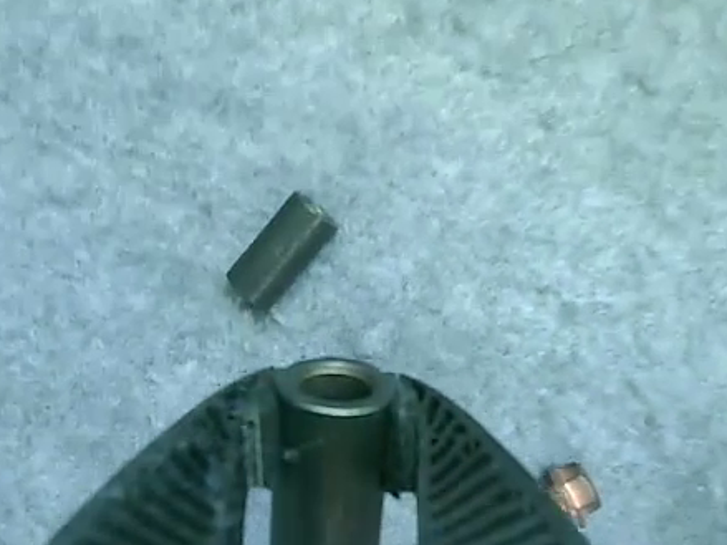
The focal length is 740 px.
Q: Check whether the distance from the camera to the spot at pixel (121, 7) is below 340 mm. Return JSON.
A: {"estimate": true}
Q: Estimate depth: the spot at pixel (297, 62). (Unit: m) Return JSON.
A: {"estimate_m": 0.232}
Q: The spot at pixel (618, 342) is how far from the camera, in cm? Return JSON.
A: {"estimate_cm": 23.3}
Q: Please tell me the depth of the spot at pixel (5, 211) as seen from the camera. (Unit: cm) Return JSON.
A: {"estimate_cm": 24.6}
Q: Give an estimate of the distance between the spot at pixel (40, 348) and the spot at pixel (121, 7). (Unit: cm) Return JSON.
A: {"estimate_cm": 11.4}
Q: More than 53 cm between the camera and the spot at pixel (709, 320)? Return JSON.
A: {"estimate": false}
